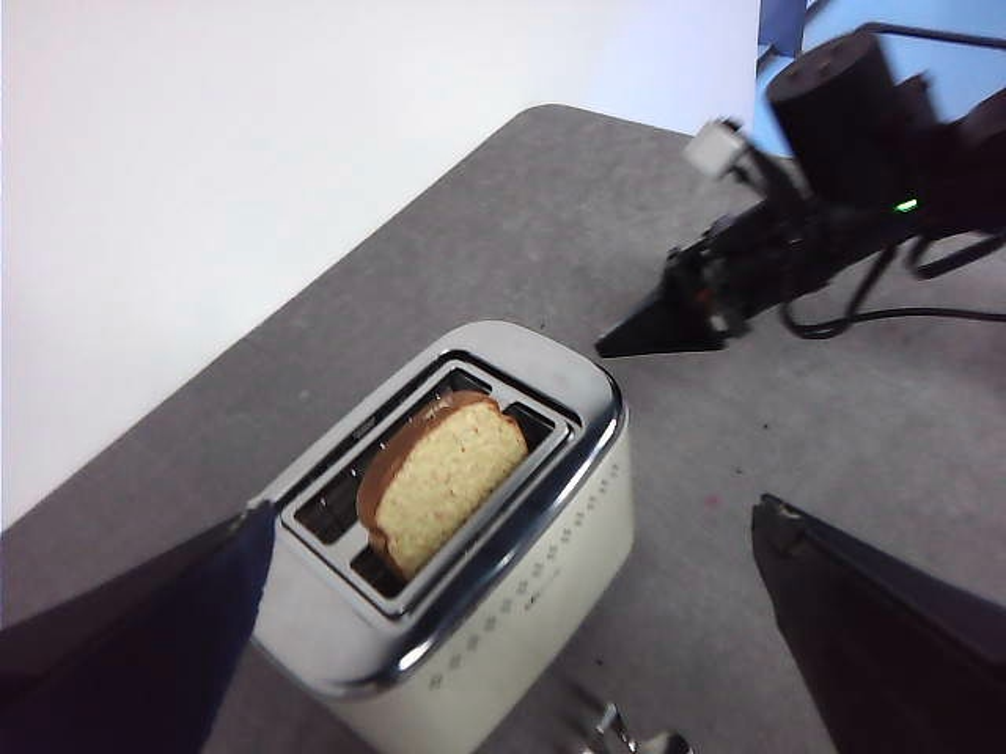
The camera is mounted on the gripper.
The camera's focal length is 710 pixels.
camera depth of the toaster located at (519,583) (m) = 0.40
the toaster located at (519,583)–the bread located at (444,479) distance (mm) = 72
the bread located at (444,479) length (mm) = 104
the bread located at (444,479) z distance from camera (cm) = 40
